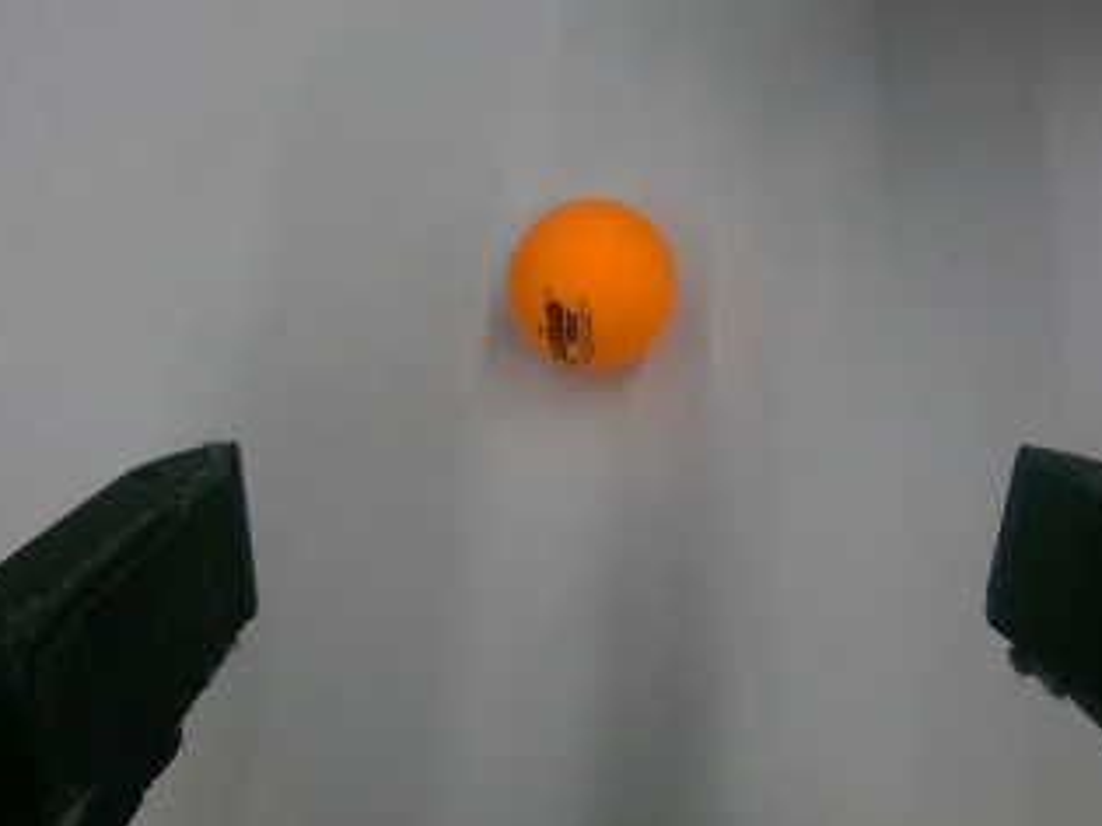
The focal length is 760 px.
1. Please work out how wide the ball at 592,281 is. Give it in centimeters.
3.8
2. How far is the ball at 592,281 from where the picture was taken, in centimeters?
16.5
